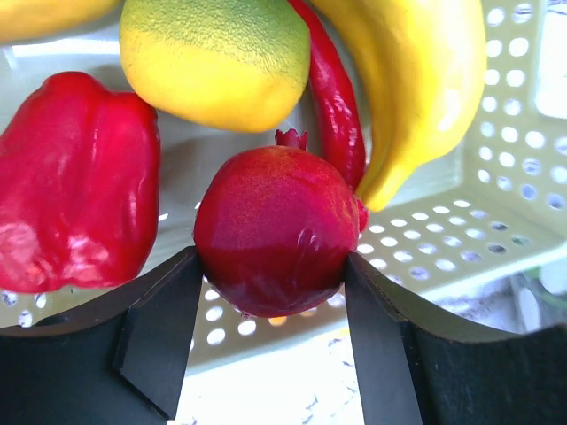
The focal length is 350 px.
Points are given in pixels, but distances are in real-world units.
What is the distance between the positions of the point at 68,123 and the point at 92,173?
2.0 centimetres

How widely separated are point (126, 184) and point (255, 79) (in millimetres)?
65

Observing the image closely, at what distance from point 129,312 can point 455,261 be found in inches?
6.18

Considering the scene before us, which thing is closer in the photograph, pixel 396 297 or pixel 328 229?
pixel 396 297

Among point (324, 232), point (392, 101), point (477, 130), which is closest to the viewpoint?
point (324, 232)

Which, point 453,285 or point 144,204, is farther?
point 453,285

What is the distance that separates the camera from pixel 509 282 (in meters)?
0.298

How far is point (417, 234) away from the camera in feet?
0.666

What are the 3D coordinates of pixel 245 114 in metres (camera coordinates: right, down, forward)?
(-0.015, -0.037, 0.126)

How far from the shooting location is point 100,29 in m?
0.156

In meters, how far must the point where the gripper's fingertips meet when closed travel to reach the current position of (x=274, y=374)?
0.168

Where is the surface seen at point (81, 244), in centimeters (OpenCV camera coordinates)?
(-7.8, 1.1, 13.1)

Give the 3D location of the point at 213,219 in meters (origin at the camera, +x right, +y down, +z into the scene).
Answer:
(-0.026, 0.001, 0.125)

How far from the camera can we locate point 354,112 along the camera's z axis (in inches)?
6.90

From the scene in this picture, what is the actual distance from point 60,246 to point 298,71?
11.0 centimetres

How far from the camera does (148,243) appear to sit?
0.148 metres

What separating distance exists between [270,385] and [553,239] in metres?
0.222

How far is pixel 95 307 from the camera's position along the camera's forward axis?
3.11 inches

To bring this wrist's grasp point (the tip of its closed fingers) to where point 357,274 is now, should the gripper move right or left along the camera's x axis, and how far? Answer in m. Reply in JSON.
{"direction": "right", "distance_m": 0.030}

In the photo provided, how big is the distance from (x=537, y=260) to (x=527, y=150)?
0.058 m

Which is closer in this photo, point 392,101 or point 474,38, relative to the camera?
point 474,38

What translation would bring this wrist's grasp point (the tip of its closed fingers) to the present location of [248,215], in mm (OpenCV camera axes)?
(-7, -19, -29)

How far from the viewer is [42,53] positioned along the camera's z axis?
156mm

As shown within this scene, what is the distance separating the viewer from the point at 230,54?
4.40 inches

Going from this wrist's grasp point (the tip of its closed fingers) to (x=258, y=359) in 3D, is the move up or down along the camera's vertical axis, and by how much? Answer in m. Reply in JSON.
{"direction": "down", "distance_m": 0.044}

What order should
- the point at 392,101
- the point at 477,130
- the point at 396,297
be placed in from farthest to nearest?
the point at 477,130 → the point at 392,101 → the point at 396,297

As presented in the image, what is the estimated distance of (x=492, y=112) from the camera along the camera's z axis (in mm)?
196
